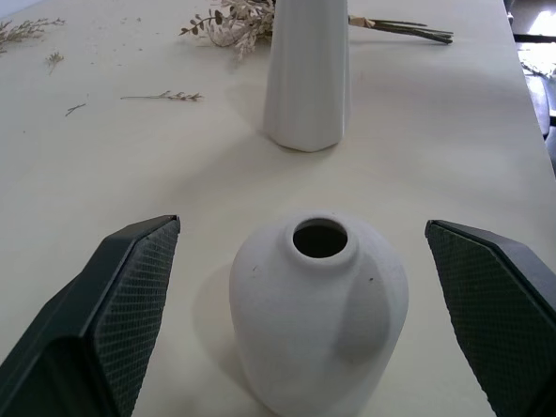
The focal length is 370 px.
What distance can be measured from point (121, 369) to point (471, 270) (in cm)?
7.4

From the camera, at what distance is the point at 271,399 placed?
13.8cm

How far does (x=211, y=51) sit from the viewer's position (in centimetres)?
46.6

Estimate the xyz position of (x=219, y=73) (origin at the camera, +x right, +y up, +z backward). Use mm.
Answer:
(-67, 154, -420)

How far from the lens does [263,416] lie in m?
0.150

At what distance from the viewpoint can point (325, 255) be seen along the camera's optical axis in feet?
0.429

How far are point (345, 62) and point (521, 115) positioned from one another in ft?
0.664

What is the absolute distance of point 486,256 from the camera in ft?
0.248

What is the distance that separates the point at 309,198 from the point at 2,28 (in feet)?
1.869

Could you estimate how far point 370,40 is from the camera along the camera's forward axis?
48.4 centimetres

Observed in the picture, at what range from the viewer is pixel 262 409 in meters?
0.151

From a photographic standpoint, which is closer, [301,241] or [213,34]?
[301,241]

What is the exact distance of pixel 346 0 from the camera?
0.811ft

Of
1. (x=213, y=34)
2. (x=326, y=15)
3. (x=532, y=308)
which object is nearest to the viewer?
(x=532, y=308)

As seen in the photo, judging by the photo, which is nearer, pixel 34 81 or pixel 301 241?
pixel 301 241

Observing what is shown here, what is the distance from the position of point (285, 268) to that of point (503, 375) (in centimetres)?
6.1

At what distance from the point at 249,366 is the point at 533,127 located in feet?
1.130

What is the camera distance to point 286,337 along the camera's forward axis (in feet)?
0.364

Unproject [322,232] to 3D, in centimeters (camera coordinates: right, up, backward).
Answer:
(1.5, -0.8, -12.4)

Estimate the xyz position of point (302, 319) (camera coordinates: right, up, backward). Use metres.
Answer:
(0.007, -0.033, -0.109)

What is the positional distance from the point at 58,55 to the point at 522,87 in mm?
552

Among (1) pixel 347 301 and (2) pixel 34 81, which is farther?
(2) pixel 34 81

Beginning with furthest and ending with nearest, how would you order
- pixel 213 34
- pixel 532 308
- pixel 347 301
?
1. pixel 213 34
2. pixel 347 301
3. pixel 532 308
